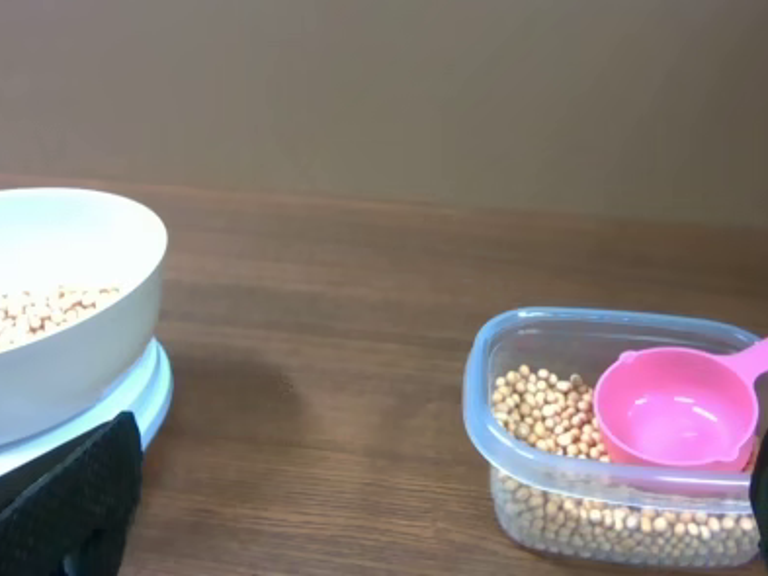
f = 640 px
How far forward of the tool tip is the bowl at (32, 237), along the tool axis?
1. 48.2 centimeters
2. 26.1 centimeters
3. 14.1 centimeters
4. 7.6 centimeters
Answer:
2
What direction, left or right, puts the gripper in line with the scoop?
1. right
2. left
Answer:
1
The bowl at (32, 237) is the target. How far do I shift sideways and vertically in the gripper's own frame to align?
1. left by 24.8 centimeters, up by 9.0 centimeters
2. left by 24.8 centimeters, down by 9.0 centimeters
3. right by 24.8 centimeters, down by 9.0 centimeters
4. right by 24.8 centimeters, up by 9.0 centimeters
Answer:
2
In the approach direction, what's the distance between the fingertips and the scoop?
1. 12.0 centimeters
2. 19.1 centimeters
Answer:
2
